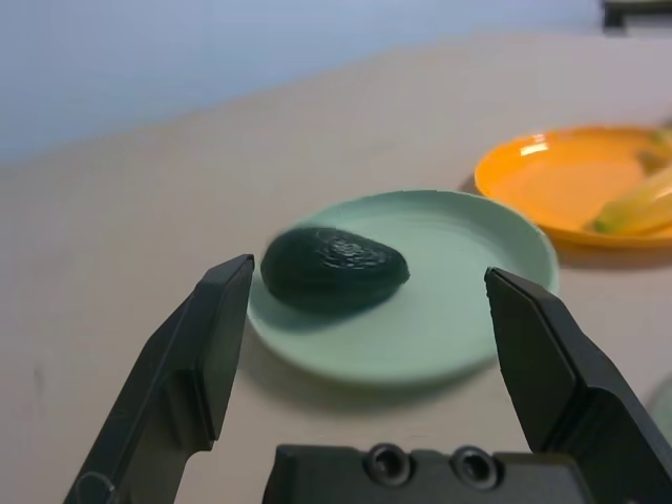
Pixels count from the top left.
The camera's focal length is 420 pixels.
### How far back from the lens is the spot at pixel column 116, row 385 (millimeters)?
265 millimeters

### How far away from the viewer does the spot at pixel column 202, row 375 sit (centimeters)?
8.2 centimeters

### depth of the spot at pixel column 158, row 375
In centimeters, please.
7.7 centimeters

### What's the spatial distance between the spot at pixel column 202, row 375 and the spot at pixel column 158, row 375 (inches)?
0.3 inches

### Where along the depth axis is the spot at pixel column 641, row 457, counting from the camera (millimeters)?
70 millimeters

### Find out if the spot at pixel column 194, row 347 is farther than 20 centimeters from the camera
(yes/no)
no

